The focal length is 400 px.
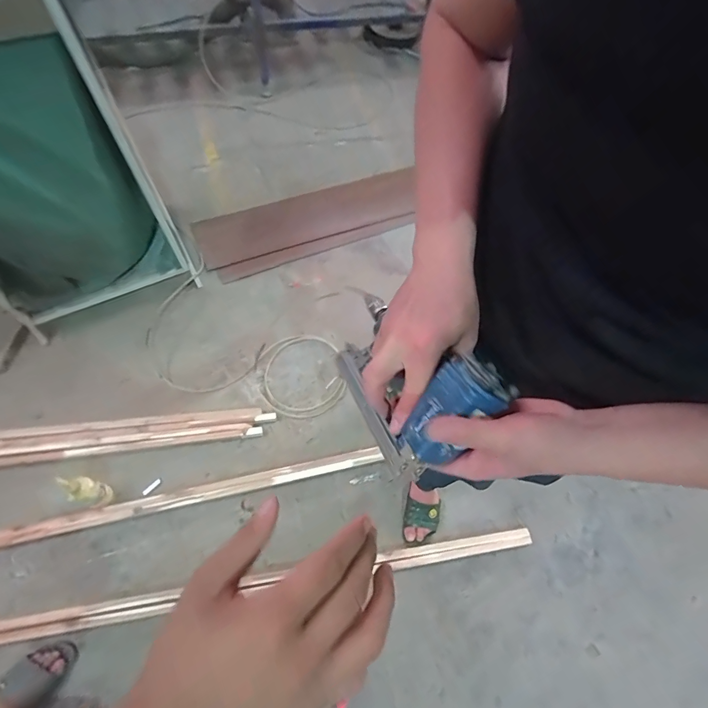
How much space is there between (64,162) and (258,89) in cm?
144.5

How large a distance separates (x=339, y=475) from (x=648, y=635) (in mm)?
968

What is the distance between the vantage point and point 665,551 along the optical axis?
1.189m

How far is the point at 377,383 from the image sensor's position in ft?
1.145

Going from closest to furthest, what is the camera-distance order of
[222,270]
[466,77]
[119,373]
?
1. [466,77]
2. [119,373]
3. [222,270]

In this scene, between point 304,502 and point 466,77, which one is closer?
point 466,77

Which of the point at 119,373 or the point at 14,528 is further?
the point at 119,373

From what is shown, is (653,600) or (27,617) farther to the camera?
(653,600)

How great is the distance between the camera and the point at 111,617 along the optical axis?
40.46 inches

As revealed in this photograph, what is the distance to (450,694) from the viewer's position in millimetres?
1023

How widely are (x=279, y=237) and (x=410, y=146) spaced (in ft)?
3.187

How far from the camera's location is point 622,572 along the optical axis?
1.156 m

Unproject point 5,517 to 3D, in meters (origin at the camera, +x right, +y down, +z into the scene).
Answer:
(-1.034, 0.485, 1.178)

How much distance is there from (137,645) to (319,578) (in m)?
1.150

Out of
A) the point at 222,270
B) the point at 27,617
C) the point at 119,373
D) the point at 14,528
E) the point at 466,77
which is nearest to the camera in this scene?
the point at 466,77

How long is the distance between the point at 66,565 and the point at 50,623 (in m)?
0.131

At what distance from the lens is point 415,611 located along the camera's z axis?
3.496 feet

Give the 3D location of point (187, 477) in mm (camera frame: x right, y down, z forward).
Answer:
(-507, 376, 1211)

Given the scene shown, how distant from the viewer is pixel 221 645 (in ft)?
0.667

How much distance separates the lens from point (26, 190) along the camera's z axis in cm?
110.9

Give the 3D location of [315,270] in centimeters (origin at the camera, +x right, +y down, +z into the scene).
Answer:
(-16.0, -34.5, 163.7)

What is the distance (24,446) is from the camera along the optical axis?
4.053ft

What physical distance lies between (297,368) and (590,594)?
111.3cm
